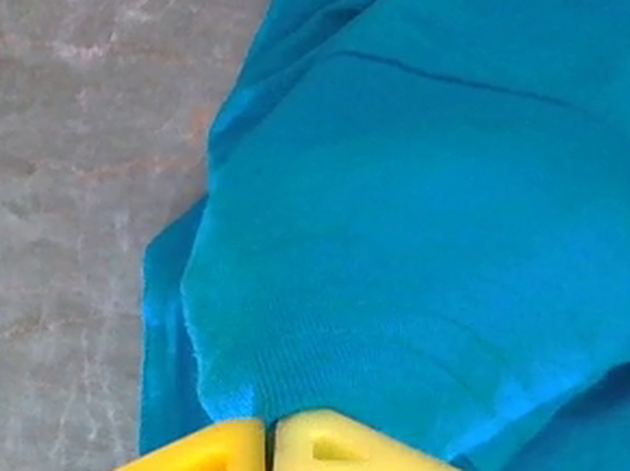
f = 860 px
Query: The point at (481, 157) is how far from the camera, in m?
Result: 0.26
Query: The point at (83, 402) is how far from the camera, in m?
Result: 0.32
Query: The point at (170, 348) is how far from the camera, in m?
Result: 0.30
